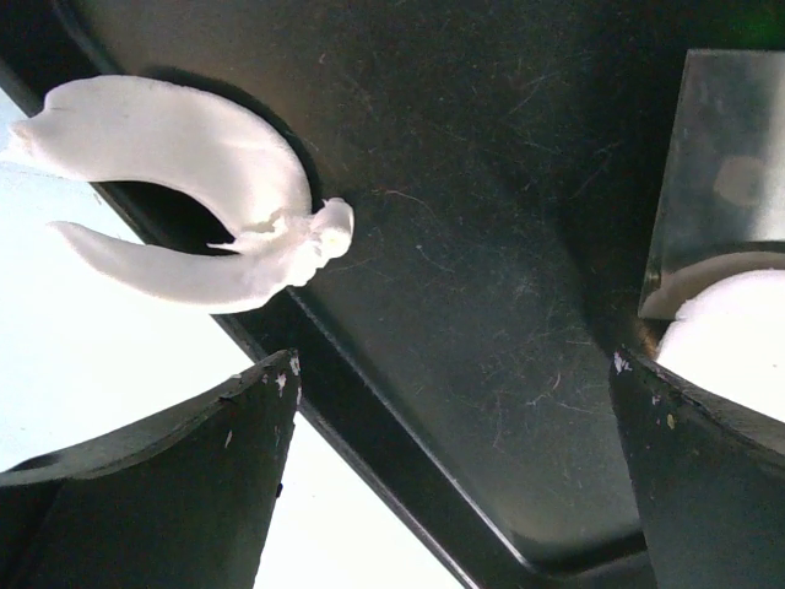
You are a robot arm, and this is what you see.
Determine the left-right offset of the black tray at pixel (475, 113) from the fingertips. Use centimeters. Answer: 0.7 right
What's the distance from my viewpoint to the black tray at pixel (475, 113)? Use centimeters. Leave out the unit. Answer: 16.4
